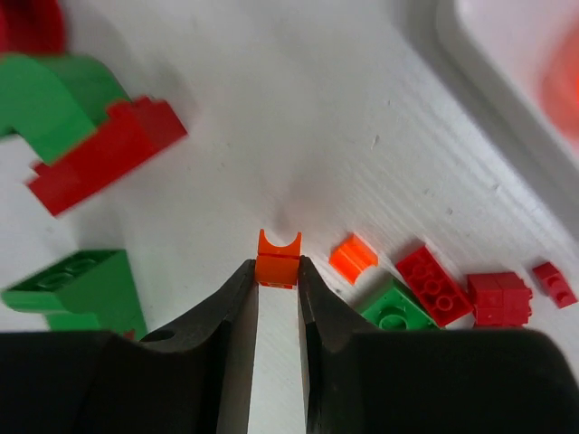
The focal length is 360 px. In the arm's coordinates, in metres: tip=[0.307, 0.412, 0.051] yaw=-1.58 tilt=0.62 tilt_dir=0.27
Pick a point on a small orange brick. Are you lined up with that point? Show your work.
Small orange brick: pixel (278, 257)
Spot straight below the gripper: (278, 265)
Offset right in the image ~ 0.003 m
Offset up in the image ~ 0.007 m
Image right, in the arm's axes = (cos(yaw), sin(yaw)) = (cos(-1.58), sin(-1.58)) = (-0.009, -1.000)
Image up, in the arm's axes = (-sin(yaw), cos(yaw)) = (1.000, -0.009)
Move = offset right * image right + offset up * image up = 0.003 * (-0.009, -1.000) + 0.007 * (1.000, -0.009) = (0.007, -0.003) m
New position = tip + move = (0.307, 0.412) + (0.007, -0.003) = (0.314, 0.409) m
Length of the move = sqrt(0.007**2 + (-0.003)**2) = 0.008 m
Lined up (within 0.02 m)? 0.008 < 0.02, so yes
